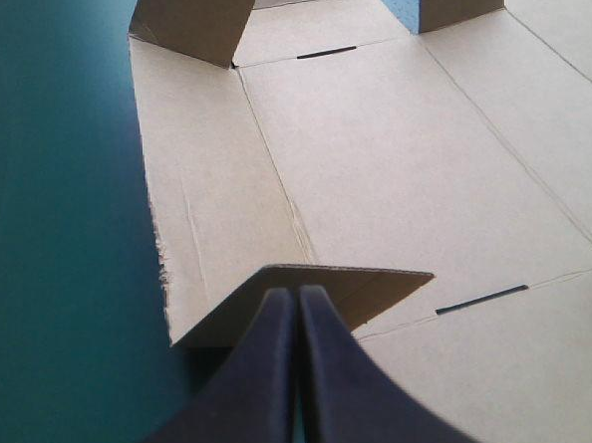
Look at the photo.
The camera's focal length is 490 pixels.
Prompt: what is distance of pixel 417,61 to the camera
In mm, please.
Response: Looks like 451 mm.

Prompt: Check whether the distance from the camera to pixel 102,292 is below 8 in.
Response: No.

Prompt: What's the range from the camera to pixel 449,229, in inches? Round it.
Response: The camera is 13 in from pixel 449,229.

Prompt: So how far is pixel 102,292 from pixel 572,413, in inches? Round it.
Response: Estimated: 11 in.

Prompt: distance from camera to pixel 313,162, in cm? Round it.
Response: It's roughly 37 cm from the lens.

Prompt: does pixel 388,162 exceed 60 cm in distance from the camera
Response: No.

